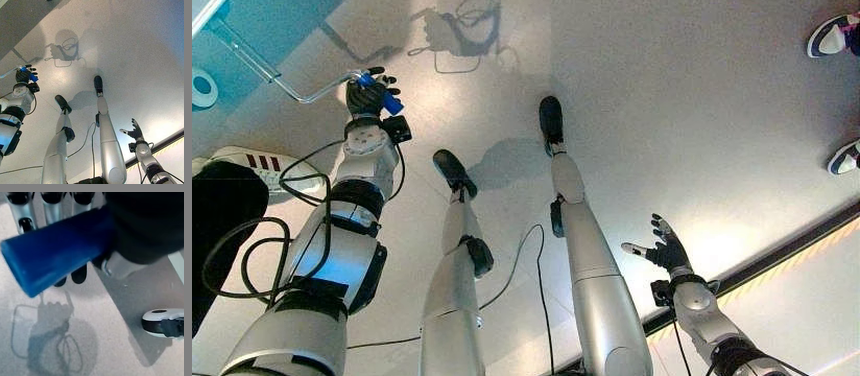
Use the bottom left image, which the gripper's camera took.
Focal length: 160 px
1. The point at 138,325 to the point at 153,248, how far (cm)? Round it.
Around 45 cm, point to point.
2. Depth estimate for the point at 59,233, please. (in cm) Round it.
Close to 9 cm.
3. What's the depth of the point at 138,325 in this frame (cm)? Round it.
49 cm or so.
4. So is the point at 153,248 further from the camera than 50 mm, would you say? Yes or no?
yes
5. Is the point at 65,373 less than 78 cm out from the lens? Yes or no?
yes
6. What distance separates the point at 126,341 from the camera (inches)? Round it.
It's roughly 18 in from the lens.
